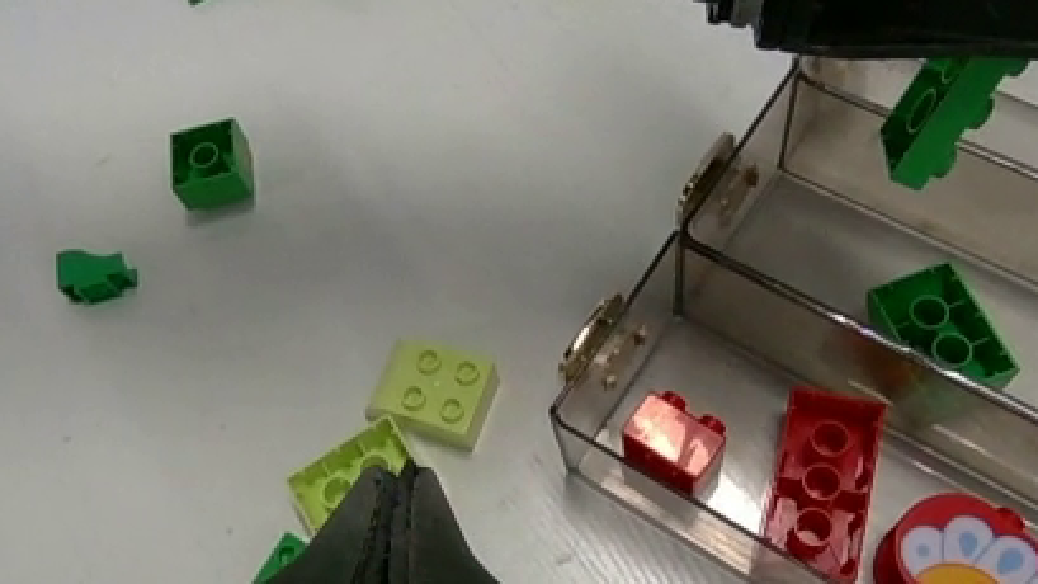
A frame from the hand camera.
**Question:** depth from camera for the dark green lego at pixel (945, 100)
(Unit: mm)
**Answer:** 269 millimeters

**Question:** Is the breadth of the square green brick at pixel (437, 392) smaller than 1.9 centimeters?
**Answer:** no

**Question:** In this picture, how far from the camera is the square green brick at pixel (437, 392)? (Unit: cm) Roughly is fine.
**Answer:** 38 centimeters

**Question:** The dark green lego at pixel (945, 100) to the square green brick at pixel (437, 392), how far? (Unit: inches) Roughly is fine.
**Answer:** 8 inches

